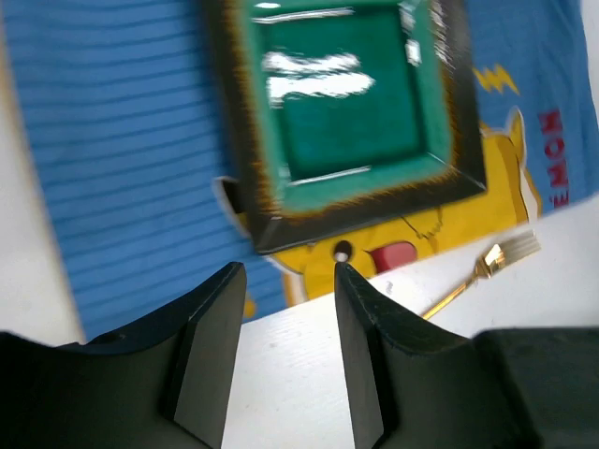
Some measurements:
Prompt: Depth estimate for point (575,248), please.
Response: 37.0 centimetres, roughly.

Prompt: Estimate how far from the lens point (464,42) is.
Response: Point (464,42) sits about 29.0 centimetres away.

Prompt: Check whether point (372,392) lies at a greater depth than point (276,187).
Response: No.

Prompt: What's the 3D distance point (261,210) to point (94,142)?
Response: Around 11.6 centimetres, point to point.

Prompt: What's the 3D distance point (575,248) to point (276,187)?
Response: About 31.9 centimetres apart.

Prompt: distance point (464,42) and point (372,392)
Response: approx 30.6 centimetres

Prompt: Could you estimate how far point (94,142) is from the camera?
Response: Depth: 23.4 centimetres.

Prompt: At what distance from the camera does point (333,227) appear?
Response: It's 27.4 centimetres away.

